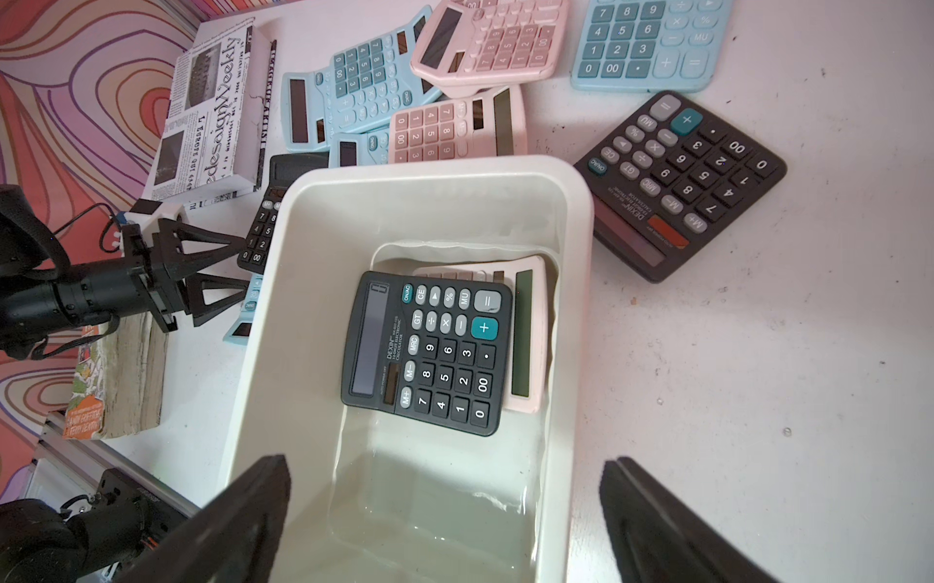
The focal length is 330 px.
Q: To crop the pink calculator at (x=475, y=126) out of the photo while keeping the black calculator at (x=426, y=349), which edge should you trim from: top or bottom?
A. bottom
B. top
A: B.
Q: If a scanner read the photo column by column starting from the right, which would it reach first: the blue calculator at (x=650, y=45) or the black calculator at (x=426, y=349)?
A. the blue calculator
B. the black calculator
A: A.
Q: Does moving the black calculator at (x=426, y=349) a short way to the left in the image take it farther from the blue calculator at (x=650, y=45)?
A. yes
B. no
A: A.
